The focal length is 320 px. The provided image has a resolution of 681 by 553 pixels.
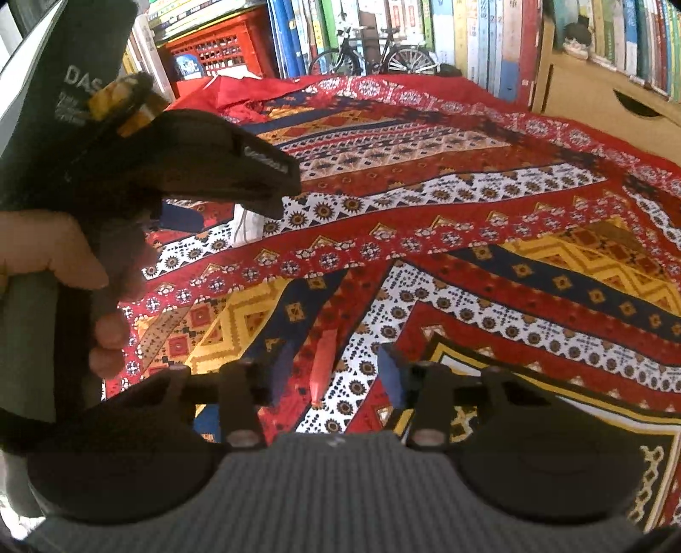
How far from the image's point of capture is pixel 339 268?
0.222 meters

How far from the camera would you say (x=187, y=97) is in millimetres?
391

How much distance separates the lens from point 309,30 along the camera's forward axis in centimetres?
34.4

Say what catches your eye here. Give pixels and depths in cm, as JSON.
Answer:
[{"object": "slim red wrapper", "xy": [322, 366], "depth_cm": 18.5}, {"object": "white wrapper", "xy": [249, 226], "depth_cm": 26.0}]

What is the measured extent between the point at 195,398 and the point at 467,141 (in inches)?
12.48

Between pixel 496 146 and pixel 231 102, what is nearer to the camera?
pixel 496 146

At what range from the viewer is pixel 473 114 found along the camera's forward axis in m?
0.308

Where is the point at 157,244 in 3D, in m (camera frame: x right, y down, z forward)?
(-0.175, -0.026, 0.273)

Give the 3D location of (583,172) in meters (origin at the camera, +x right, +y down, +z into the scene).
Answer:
(0.249, -0.101, 0.239)

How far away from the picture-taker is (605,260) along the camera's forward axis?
0.607ft

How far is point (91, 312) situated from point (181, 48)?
0.540m

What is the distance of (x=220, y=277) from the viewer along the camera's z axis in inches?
9.34

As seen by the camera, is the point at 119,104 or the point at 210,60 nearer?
the point at 119,104

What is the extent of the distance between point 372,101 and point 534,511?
1.340ft

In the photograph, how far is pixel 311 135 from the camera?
0.326 meters

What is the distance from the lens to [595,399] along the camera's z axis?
13.8 centimetres

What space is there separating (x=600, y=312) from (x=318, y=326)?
20.2 centimetres
